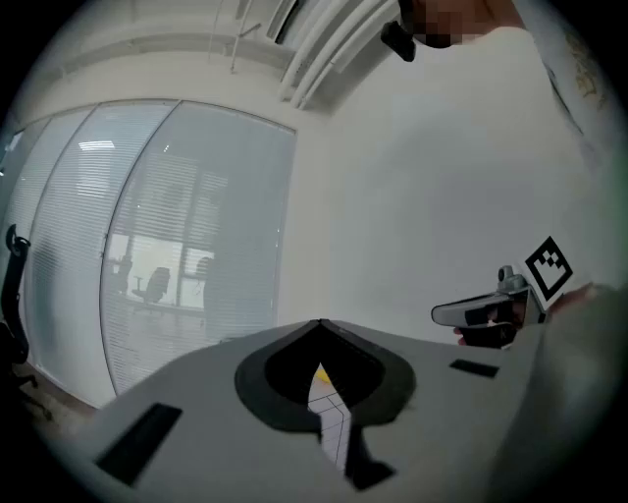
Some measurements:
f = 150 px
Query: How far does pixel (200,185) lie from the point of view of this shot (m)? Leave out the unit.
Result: 0.706
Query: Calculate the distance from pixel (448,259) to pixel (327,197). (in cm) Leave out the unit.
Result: 89.3
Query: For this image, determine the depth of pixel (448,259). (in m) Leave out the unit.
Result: 0.363
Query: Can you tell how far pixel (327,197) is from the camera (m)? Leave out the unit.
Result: 1.081
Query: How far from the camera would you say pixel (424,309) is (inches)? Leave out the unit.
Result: 15.7
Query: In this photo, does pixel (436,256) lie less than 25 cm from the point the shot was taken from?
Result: No
